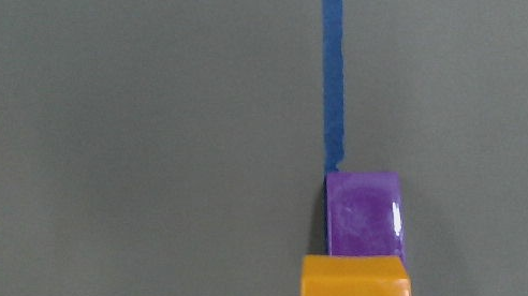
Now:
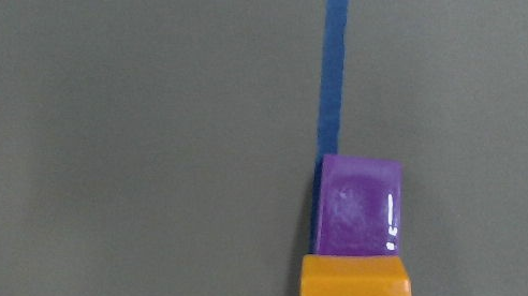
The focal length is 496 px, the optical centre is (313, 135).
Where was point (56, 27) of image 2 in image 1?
[77, 61]
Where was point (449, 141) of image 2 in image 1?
[446, 136]
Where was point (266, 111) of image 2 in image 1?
[275, 122]
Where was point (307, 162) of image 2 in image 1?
[316, 166]
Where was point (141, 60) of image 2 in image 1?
[156, 85]
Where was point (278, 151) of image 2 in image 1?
[289, 158]
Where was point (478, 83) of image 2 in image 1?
[469, 80]
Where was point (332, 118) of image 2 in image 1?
[336, 124]
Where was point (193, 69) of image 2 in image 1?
[205, 89]
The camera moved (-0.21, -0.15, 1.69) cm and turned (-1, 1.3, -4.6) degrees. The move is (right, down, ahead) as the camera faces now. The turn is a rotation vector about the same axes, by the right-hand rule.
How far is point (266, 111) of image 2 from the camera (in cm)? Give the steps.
Match in image 1: (275, 122)
Lens distortion: small
With the camera's turn undone = (275, 122) rotated by (1, -1.3, 4.6) degrees = (265, 110)
Disparity in x = 265 - 266 = -1 px, too small to triangulate
Estimated depth: about 21.8 cm
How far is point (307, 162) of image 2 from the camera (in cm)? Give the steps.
Match in image 1: (316, 166)
Lens distortion: small
With the camera's turn undone = (316, 166) rotated by (1, -1.3, 4.6) degrees = (303, 157)
Disparity in y = 157 - 162 = -5 px, too small to triangulate
Estimated depth: about 21.7 cm
